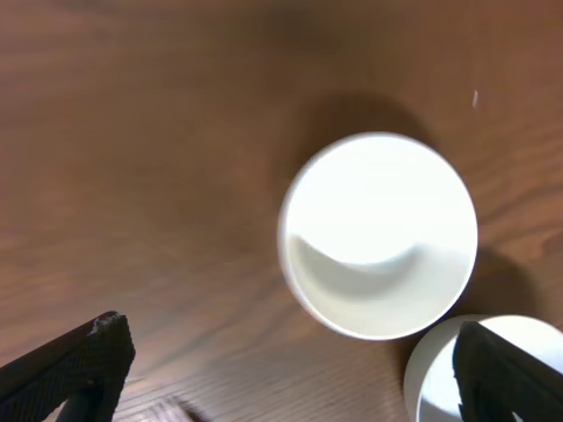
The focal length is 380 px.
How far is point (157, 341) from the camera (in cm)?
24.4
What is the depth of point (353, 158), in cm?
25.3
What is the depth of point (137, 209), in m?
0.243
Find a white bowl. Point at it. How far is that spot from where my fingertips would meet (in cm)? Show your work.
Where the fingertips would meet: at (286, 349), depth ≈ 9.5 cm
White bowl: at (378, 233), depth ≈ 26.0 cm
Ahead = object depth - fingertip depth = 26.0 - 9.5 = 16.5 cm
Right of the fingertips ≈ 6.2 cm
Down from the fingertips ≈ -1.8 cm
Distance = √(ahead² + right² + down²) = √(16.5² + 6.2² + (-1.8)²) = 17.7 cm
